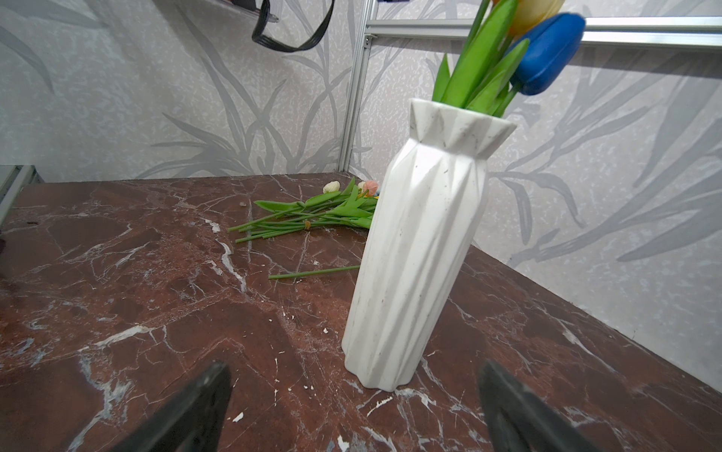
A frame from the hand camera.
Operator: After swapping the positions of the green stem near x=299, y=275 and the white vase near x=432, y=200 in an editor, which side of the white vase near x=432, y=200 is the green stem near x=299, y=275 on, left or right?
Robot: right
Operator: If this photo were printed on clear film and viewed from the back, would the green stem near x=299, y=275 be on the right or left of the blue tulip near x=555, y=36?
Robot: right
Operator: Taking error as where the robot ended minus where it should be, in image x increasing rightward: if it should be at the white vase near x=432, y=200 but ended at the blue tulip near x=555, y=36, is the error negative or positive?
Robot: positive
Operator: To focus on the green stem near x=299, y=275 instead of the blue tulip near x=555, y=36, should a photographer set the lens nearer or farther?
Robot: farther
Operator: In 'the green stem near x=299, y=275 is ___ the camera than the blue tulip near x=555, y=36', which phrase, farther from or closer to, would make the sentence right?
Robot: farther from
